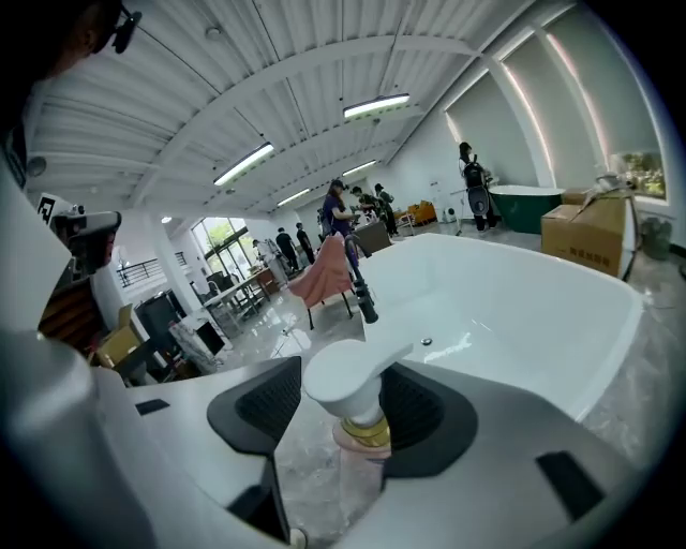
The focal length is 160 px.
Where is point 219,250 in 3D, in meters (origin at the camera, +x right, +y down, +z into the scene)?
(-4.424, -1.005, 5.052)

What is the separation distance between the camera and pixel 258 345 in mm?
1923

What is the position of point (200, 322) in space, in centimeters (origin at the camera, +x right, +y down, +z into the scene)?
(-187.1, 59.5, 173.1)

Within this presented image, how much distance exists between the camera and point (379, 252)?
140.7 cm

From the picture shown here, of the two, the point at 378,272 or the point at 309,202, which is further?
the point at 309,202

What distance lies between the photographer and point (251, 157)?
6.489ft

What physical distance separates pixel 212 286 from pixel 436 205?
6045mm

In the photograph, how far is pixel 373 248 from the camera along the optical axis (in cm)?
250.1

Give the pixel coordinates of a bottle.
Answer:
(351, 399)

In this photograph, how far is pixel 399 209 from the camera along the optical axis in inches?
208.66

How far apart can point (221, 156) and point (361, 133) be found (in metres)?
3.112

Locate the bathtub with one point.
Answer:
(516, 300)

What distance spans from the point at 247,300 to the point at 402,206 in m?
5.741

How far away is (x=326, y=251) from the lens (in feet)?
5.071

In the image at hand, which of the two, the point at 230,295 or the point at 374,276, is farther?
the point at 230,295

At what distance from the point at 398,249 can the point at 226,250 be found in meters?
5.935

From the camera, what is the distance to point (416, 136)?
3375 mm

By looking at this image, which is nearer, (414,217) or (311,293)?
(311,293)

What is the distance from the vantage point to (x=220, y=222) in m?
4.810
